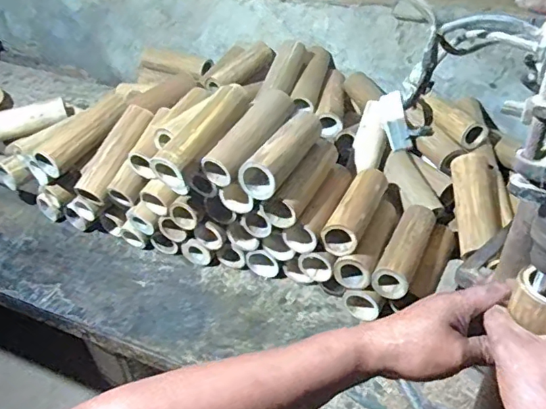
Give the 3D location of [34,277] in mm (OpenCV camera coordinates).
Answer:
(-402, 124, 845)

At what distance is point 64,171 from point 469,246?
2.188 ft

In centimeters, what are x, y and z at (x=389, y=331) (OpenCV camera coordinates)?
(9.9, 10.8, 43.4)

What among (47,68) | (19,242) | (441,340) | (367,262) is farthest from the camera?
(47,68)

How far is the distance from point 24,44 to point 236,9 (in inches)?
27.74

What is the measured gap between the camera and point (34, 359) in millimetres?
1409

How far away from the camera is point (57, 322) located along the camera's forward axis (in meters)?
0.804

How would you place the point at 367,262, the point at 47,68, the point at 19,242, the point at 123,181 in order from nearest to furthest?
the point at 367,262, the point at 123,181, the point at 19,242, the point at 47,68

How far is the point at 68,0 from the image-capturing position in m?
1.342

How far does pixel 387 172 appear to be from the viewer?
3.050 ft

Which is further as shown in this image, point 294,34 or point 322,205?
point 294,34

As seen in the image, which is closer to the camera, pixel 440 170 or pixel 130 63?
pixel 440 170

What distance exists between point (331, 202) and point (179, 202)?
235 millimetres

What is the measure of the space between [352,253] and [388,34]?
530 millimetres

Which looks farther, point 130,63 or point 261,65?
point 130,63

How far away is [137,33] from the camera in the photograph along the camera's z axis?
1.257 m

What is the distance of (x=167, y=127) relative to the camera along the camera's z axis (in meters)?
0.757

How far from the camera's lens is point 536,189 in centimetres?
34.0

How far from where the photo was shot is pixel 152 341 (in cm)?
73.3

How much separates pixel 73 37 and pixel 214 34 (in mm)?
437

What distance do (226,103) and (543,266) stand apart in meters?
0.500

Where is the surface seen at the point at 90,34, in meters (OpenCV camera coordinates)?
(-0.481, -0.449, 1.326)

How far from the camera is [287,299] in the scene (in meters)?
0.803
